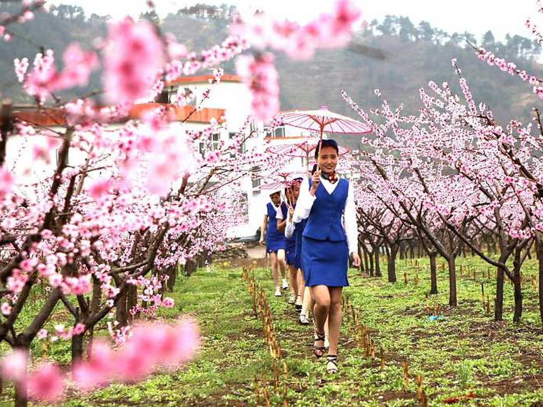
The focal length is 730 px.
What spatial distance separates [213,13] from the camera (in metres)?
2.46

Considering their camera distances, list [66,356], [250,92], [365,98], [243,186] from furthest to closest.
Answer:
[365,98], [243,186], [66,356], [250,92]

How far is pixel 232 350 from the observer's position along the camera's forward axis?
27.5 ft

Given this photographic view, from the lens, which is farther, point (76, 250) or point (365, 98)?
point (365, 98)

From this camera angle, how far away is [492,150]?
9.20 metres

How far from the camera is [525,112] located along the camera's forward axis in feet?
206

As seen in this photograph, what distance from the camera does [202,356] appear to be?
26.1ft

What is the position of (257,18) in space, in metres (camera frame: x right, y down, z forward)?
(-0.04, -0.61, 2.45)

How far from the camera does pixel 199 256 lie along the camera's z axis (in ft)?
92.5

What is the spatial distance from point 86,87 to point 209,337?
6.74 metres

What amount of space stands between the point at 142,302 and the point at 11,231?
767 centimetres

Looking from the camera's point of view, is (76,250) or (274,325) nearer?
(76,250)

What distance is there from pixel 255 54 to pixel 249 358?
5.59 meters

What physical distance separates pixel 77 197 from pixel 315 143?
204 inches

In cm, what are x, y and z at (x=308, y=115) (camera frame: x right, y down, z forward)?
(48, -113, 938)

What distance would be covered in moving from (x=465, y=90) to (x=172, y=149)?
24.8ft

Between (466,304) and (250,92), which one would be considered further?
(466,304)

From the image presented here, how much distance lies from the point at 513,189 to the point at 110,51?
591 cm

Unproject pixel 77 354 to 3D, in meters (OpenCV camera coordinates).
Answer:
(-1.70, 1.34, 6.49)

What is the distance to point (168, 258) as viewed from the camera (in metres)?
10.4

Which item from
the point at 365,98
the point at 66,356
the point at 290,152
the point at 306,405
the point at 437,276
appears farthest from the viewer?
the point at 365,98

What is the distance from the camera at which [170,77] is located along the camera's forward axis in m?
3.65

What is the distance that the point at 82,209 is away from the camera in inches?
193
